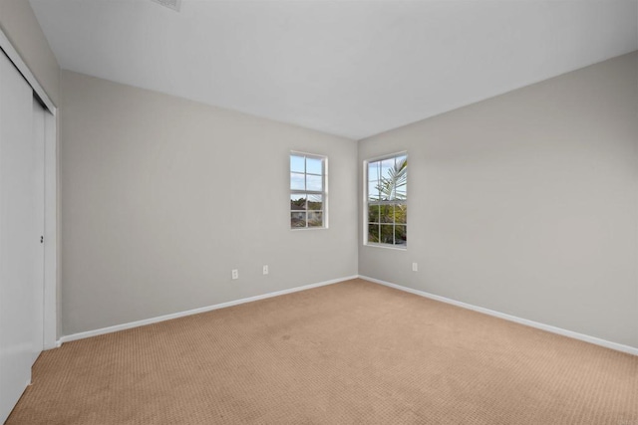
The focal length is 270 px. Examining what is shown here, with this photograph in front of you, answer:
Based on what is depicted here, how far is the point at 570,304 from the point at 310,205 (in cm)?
332

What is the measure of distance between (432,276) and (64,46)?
15.1 feet

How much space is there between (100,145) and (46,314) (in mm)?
1602

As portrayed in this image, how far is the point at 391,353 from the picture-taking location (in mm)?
2266

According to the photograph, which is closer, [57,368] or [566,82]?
[57,368]

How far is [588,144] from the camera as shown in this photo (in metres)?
2.48

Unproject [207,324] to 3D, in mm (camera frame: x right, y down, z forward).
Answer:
(-1206, 1223, 2879)

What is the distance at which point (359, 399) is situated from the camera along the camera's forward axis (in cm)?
170

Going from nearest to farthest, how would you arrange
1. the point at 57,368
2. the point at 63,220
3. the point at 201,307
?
the point at 57,368
the point at 63,220
the point at 201,307

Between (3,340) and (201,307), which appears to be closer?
(3,340)

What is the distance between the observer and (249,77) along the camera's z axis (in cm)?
267

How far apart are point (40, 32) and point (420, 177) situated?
4.14 meters

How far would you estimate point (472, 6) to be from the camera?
1.77m

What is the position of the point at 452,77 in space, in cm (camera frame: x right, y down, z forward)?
(134, -136, 267)

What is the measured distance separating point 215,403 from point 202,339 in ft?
3.20

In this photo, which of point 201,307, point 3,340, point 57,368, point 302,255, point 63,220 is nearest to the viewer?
point 3,340

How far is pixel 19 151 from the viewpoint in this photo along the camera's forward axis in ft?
5.59

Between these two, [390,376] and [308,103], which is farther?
[308,103]

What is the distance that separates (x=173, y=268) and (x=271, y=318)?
128cm

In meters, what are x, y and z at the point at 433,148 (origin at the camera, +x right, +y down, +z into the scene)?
(1.61, -0.90, 3.74)

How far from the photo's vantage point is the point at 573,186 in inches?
101

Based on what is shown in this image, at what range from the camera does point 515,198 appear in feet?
9.67

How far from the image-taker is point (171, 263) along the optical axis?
306cm
